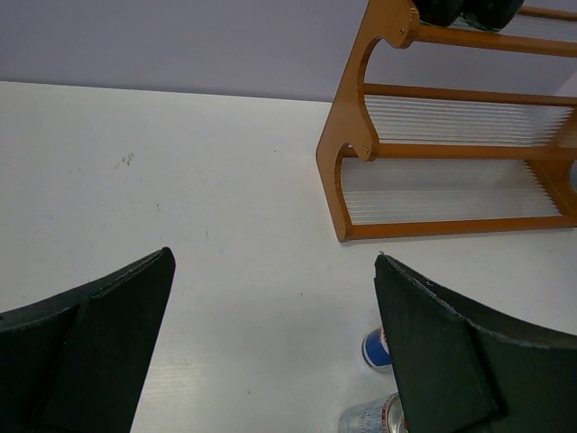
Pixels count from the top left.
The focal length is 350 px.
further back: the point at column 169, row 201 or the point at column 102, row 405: point at column 169, row 201
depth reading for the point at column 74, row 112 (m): 0.60
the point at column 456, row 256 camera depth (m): 0.58
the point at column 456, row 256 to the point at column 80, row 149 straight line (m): 0.63
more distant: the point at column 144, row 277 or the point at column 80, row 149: point at column 80, row 149
